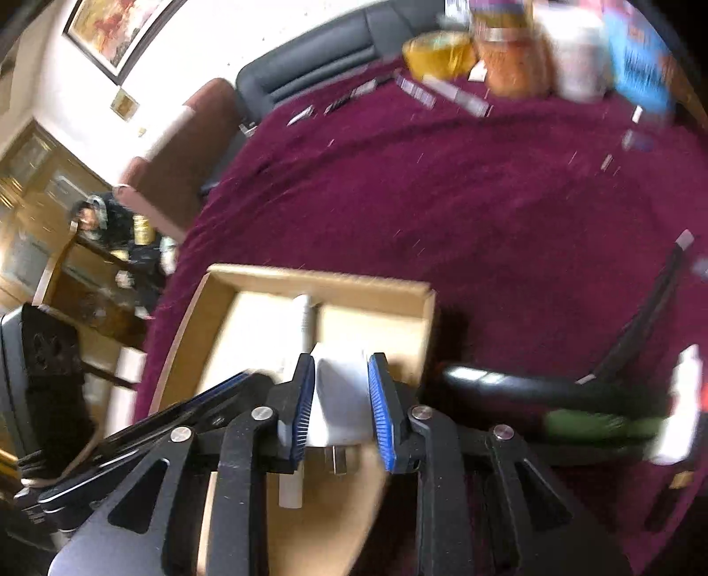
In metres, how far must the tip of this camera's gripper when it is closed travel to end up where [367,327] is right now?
0.039

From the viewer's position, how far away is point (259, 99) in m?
1.143

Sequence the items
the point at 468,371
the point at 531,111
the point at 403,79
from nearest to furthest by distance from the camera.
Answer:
the point at 468,371, the point at 531,111, the point at 403,79

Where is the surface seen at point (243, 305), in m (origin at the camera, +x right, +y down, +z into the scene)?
(-0.085, 0.012, 0.229)

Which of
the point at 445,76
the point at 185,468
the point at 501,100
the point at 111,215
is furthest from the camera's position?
the point at 111,215

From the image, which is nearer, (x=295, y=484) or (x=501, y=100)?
(x=295, y=484)

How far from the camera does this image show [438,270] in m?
0.159

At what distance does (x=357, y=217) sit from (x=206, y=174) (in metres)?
1.326

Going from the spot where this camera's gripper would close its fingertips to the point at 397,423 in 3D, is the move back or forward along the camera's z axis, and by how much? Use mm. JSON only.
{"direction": "back", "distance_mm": 59}

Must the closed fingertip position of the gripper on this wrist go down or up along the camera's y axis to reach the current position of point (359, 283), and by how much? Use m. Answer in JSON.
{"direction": "up", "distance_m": 0.040}

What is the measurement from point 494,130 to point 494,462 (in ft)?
0.819

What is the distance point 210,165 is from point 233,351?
1357 mm

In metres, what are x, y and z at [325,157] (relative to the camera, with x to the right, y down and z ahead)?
(-0.016, -0.150, 0.280)

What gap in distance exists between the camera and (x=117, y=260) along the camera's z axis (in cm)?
66.6

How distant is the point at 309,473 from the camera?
0.432 ft

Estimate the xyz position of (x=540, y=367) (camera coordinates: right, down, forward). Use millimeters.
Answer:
(101, 39, 106)

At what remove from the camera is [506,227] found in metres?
0.147

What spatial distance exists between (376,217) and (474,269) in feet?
0.284

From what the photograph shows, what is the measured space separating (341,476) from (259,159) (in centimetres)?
40.6

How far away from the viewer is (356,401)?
11.0 centimetres

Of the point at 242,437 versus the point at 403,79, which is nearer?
the point at 242,437

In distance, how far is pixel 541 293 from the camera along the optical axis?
121mm

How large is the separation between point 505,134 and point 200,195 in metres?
1.351

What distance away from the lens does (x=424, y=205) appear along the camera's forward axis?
187mm

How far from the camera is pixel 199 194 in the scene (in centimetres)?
117.7

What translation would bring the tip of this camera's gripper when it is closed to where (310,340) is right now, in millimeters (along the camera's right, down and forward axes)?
(-20, -5, 43)

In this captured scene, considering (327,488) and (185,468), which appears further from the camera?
(327,488)
